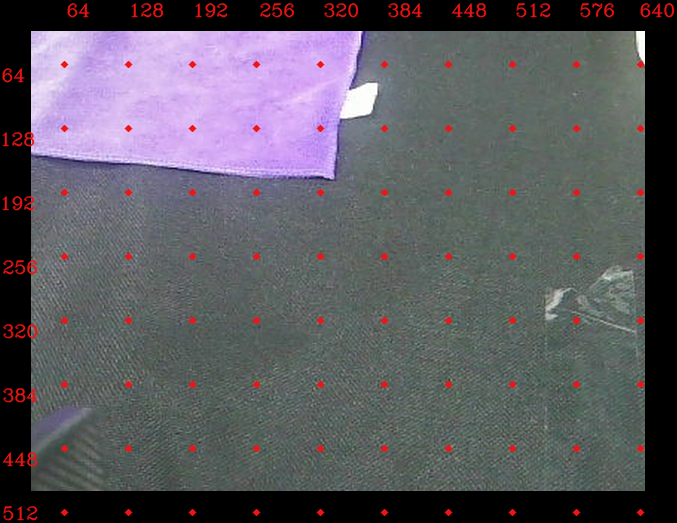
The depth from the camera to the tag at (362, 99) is 46 centimetres.
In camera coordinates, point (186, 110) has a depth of 47 centimetres.
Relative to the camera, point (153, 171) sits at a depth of 44 centimetres.
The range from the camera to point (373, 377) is 35 centimetres.
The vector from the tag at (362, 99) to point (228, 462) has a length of 23 centimetres.
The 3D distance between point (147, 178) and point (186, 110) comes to 6 centimetres.
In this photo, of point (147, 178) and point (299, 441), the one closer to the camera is point (299, 441).
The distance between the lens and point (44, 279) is 40 centimetres.
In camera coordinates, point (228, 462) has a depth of 34 centimetres.
